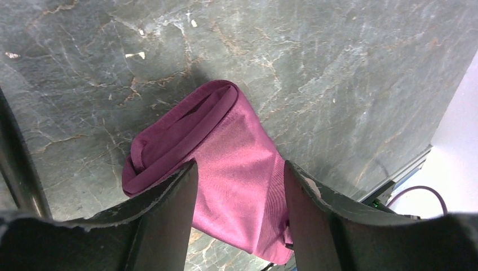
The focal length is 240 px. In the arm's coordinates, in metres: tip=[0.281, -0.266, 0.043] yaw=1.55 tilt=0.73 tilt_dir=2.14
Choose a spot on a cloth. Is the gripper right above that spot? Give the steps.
Cloth: pixel (209, 131)
Where the gripper would land: (232, 161)
Gap right in the picture ~ -0.017 m
Gap up in the picture ~ 0.028 m
Picture right, in the arm's axes = (cos(yaw), sin(yaw)) = (cos(1.55), sin(1.55)) = (0.021, 1.000)
Picture up, in the arm's axes = (-sin(yaw), cos(yaw)) = (-1.000, 0.021)
Move = gap right * picture right + gap up * picture up = -0.017 * (0.021, 1.000) + 0.028 * (-1.000, 0.021) = (-0.028, -0.016) m
Target = tip + move = (0.281, -0.266) + (-0.028, -0.016) = (0.253, -0.282) m
Length of the move = sqrt((-0.028)**2 + (-0.016)**2) = 0.032 m
Lined up (within 0.02 m)? 0.032 >= 0.02, so no
